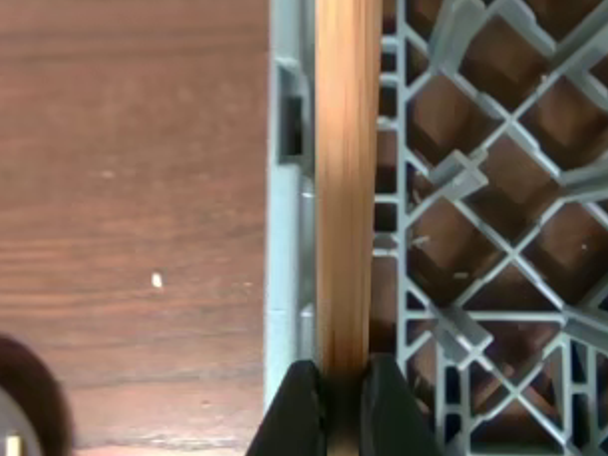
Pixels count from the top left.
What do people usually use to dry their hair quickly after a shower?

A hair dryer

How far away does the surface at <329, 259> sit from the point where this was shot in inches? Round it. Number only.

3

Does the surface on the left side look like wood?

Yes, it has a brown wood-grain look.

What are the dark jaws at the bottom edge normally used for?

They are used for gripping and holding objects.

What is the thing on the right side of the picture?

A grey plastic lattice with an open grid

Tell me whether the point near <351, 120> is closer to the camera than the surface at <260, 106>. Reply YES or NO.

YES

